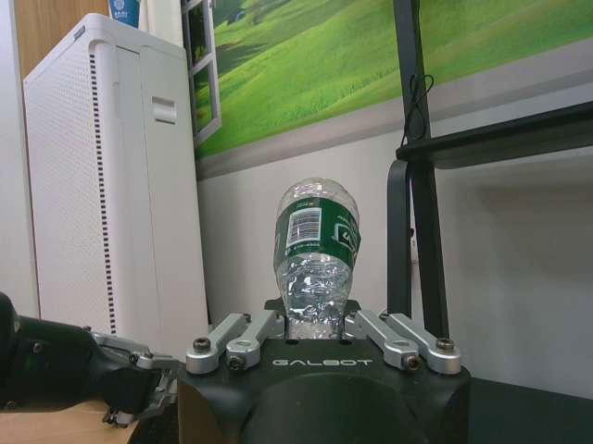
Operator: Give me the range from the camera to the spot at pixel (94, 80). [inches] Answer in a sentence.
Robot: The distance from the camera to the spot at pixel (94, 80) is 36.2 inches.
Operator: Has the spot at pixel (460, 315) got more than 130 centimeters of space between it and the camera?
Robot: Nope.
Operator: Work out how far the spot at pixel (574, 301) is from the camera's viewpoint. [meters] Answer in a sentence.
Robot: The spot at pixel (574, 301) appears at a camera distance of 0.723 meters.
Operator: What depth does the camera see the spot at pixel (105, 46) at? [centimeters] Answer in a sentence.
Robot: The range from the camera to the spot at pixel (105, 46) is 92.2 centimeters.
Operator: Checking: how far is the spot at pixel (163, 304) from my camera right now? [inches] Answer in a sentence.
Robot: The depth of the spot at pixel (163, 304) is 39.6 inches.
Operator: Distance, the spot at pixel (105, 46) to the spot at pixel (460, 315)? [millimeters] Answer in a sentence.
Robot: The actual distance between the spot at pixel (105, 46) and the spot at pixel (460, 315) is close to 1115 millimeters.
